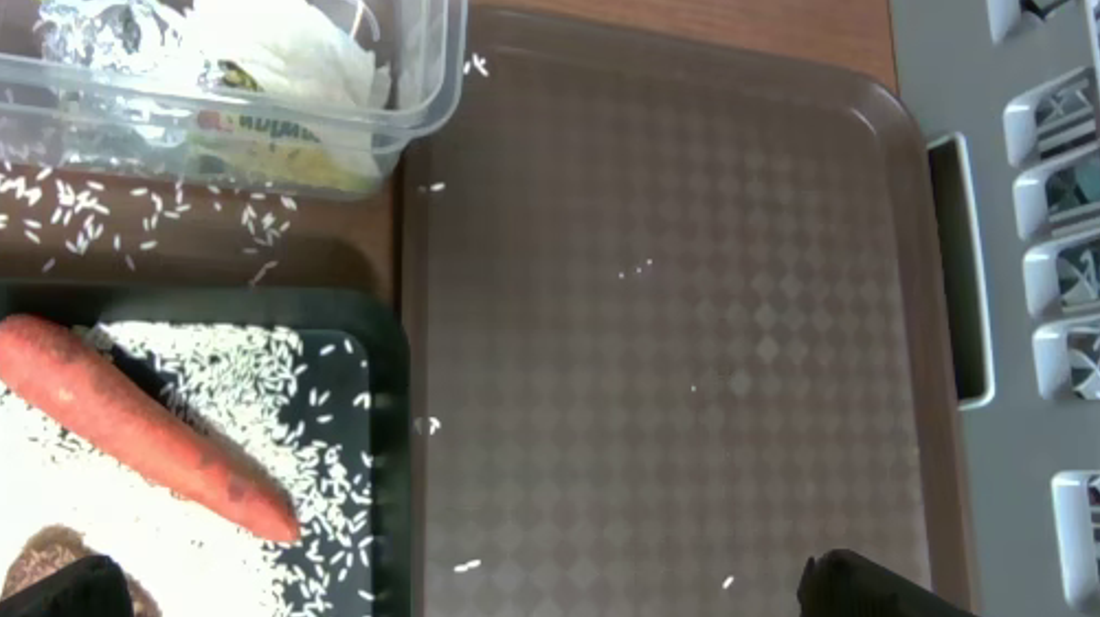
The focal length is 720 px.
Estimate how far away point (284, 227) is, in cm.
31.4
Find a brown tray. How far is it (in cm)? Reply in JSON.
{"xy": [675, 308], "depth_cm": 35.6}
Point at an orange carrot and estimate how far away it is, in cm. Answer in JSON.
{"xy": [71, 383], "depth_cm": 25.4}
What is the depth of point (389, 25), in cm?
33.4
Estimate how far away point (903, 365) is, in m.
0.39
